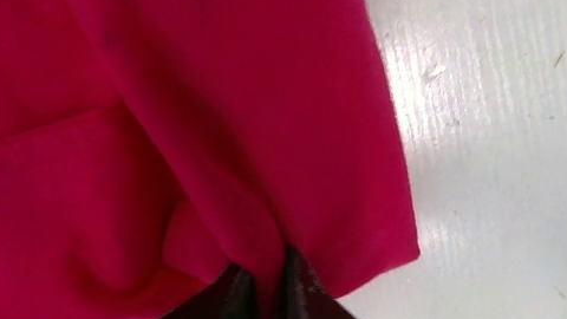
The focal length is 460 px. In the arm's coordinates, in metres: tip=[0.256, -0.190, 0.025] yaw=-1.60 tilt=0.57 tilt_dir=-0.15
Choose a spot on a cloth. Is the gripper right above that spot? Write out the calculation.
Cloth: pixel (154, 106)
Going straight down, the gripper lands at: (274, 258)
Gap right in the picture ≈ -0.034 m
Gap up in the picture ≈ 0.048 m
Picture right, in the arm's axes = (cos(yaw), sin(yaw)) = (cos(-1.60), sin(-1.60)) = (-0.029, -1.000)
Picture up, in the arm's axes = (-sin(yaw), cos(yaw)) = (1.000, -0.029)
Move = gap right × picture right + gap up × picture up = -0.034 × (-0.029, -1.000) + 0.048 × (1.000, -0.029) = (0.049, 0.033) m
Target = tip + move = (0.256, -0.190) + (0.049, 0.033) = (0.305, -0.157) m
Distance to move = √(0.049² + 0.033²) = 0.059 m
Lined up (within 0.02 m)? 0.059 ≥ 0.02, so no
